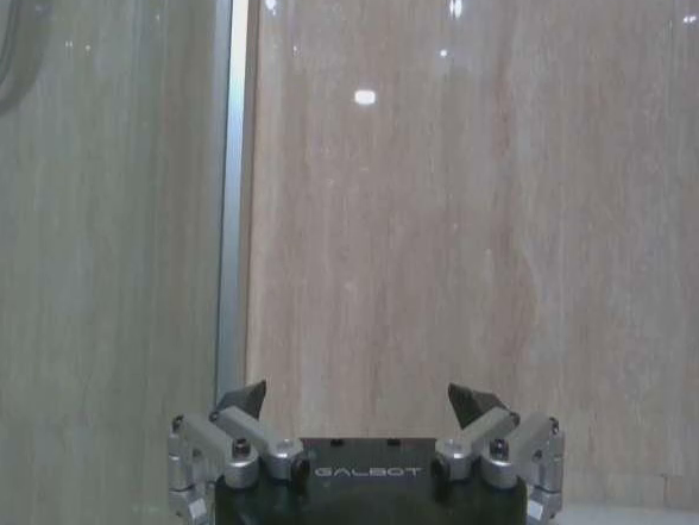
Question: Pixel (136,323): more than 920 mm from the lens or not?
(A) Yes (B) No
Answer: B

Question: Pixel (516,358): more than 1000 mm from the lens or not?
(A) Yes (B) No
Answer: B

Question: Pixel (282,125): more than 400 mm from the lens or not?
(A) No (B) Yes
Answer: B

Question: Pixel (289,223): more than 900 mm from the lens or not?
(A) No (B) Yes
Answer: A

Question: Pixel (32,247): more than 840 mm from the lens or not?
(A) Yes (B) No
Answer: B

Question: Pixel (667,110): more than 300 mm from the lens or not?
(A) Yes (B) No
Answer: A

